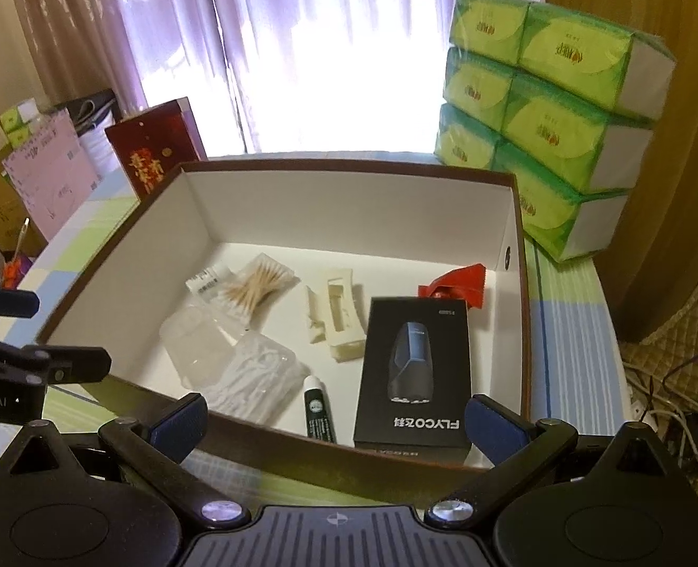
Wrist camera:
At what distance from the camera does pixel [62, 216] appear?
106.5 centimetres.
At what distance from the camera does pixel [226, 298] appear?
37.4 centimetres.
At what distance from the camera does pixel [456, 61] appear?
44.0 centimetres.
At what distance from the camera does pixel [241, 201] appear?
40.8 centimetres.
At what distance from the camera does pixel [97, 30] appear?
108.0 centimetres.
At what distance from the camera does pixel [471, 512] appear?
5.5 centimetres.
